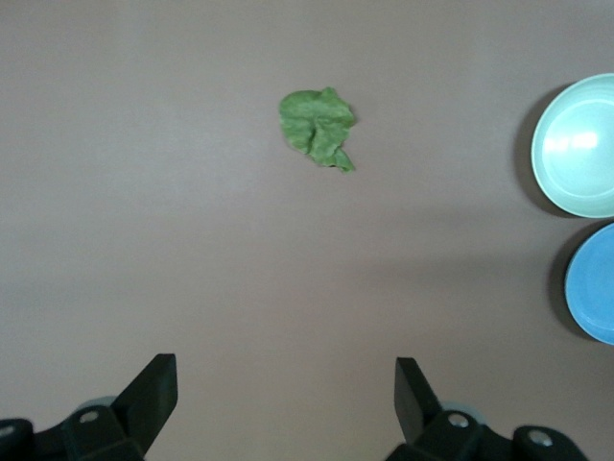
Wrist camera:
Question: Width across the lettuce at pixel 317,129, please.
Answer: ~4.0 inches

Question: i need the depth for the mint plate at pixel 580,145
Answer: ~21.2 inches

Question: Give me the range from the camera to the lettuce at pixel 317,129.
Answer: ~21.5 inches

